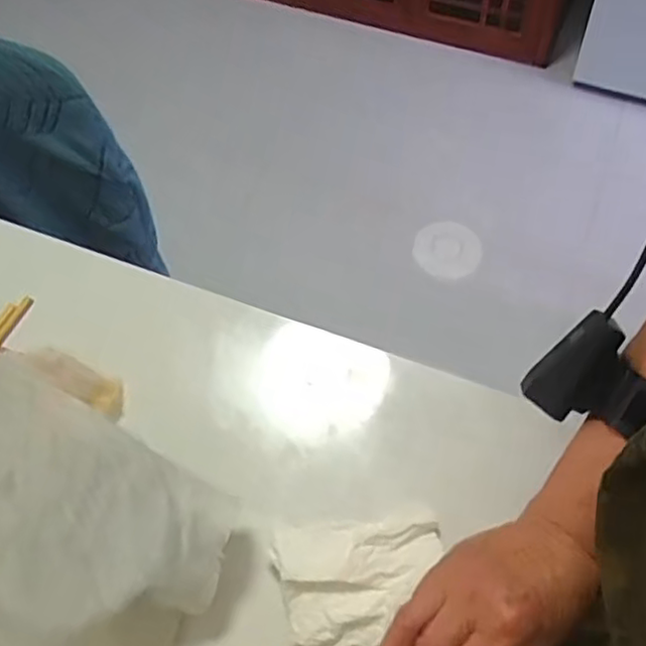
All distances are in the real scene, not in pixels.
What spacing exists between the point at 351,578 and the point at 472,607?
0.410 ft

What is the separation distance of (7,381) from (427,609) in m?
0.35

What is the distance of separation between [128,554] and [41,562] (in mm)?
56

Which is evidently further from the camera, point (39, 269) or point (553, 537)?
point (39, 269)

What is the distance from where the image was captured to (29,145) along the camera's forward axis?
0.80m

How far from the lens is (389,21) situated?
1.63 meters

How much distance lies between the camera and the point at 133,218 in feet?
2.79

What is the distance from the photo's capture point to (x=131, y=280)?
63.1 cm

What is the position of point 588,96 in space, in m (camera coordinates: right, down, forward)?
(0.639, -0.547, 1.491)

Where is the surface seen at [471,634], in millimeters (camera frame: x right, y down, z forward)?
(83, 169, 368)

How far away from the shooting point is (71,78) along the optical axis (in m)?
0.74

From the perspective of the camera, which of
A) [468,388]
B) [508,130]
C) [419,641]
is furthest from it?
[508,130]

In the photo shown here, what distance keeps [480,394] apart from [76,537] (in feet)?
1.04

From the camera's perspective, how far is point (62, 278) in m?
0.64

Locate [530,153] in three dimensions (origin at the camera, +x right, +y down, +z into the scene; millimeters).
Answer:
(571, -467, 1721)

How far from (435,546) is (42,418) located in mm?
306

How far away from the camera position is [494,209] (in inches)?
76.12

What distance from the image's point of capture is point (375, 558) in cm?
48.7

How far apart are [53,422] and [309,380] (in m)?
0.20

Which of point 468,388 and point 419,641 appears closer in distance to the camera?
point 419,641

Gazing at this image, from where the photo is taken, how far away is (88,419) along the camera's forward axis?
505mm

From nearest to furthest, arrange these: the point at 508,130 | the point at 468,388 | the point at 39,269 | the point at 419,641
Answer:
the point at 419,641 → the point at 468,388 → the point at 39,269 → the point at 508,130
